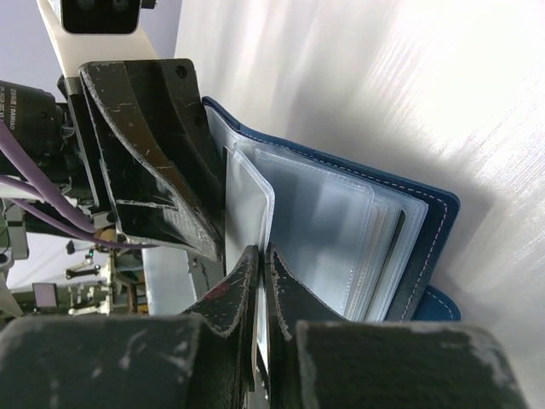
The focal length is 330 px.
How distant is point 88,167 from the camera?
19.7cm

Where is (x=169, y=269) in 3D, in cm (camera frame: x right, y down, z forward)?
(-20.1, 12.1, 64.9)

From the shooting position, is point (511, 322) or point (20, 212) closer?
point (511, 322)

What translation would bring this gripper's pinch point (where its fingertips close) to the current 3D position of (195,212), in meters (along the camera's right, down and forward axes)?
(-0.034, -0.018, 0.017)

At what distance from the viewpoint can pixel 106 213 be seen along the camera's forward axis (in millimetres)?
205

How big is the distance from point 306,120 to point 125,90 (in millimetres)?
112

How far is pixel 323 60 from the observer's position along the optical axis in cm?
20.7

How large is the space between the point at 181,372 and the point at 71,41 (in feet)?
0.69

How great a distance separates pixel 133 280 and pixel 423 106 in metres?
3.53

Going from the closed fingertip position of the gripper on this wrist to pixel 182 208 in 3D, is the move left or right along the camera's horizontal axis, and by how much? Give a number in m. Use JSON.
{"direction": "left", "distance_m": 0.042}

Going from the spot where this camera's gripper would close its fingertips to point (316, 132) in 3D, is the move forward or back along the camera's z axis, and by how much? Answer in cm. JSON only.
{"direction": "forward", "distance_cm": 6.5}

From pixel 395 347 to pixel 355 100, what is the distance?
0.17 m

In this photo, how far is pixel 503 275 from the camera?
11.4cm

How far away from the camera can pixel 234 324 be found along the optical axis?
67 millimetres

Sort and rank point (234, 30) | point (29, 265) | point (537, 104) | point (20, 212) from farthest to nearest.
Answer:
point (29, 265)
point (20, 212)
point (234, 30)
point (537, 104)

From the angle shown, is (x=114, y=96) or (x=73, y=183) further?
(x=73, y=183)

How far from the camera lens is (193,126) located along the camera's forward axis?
0.624ft

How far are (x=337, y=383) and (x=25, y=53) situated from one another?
30.06 inches

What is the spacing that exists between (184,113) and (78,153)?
0.349 ft

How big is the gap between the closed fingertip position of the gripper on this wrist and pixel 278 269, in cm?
3.9

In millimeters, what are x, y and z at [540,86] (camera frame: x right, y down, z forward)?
(85, -38, 105)

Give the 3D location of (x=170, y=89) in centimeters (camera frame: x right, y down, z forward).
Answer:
(-5.7, -6.6, 18.8)

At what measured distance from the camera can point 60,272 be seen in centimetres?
307.5

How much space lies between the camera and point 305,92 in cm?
22.5

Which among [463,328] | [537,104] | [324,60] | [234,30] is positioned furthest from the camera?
[234,30]

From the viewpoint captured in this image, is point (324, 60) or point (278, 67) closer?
point (324, 60)

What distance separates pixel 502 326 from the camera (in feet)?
0.38
